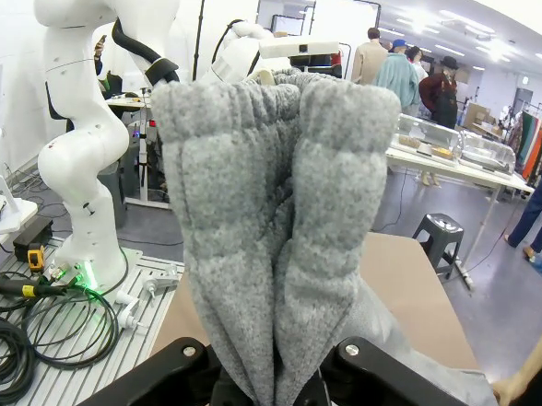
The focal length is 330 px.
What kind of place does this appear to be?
An indoor robotics lab or workshop
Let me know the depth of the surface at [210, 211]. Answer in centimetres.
6.6
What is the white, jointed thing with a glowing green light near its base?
A robot arm
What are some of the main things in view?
Gray fabric garment, white robot arm, black cables, stool, tables, people
